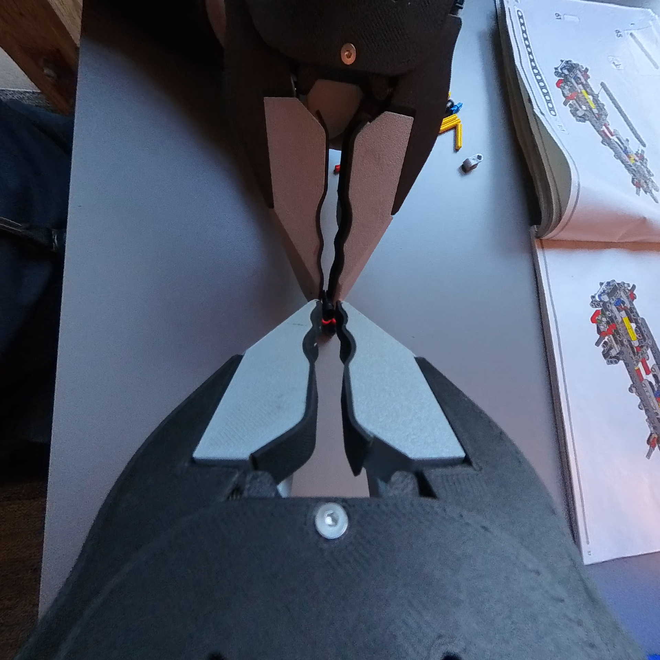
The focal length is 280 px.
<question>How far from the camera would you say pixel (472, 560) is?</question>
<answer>4.5 cm.</answer>
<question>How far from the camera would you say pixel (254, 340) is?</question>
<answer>20.1 cm.</answer>
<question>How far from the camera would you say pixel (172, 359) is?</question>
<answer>19.2 cm.</answer>
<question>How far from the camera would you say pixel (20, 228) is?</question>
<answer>19.4 cm.</answer>
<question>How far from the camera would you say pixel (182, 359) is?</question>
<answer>19.3 cm.</answer>
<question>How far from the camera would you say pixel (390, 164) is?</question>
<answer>12.7 cm.</answer>
